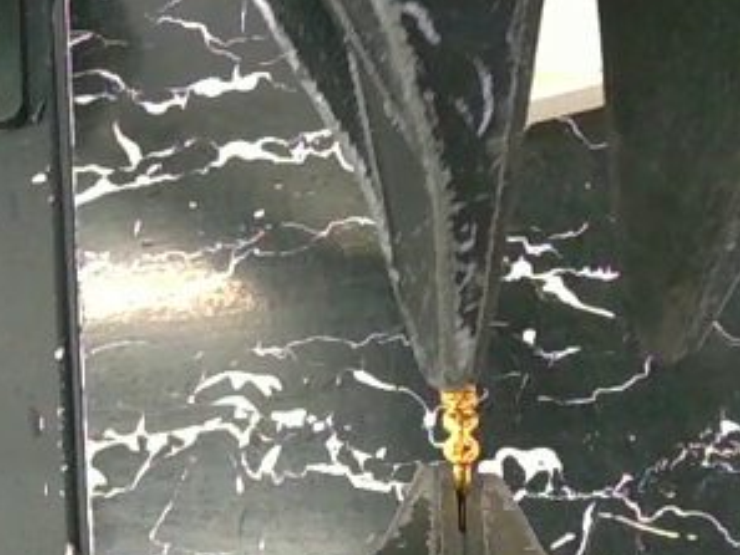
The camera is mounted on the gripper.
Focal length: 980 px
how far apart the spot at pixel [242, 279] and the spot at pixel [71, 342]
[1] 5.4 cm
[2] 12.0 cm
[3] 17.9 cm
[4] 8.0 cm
[4] 8.0 cm
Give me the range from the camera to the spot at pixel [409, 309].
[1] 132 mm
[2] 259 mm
[1] 132 mm
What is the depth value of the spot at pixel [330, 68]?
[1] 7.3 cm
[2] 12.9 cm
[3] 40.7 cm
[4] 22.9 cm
[2] 12.9 cm
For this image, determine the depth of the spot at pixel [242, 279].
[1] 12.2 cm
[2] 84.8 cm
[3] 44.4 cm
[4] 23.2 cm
[3] 44.4 cm
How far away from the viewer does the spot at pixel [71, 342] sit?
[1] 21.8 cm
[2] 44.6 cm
[2] 44.6 cm
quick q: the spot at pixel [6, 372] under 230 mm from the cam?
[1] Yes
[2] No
[2] No
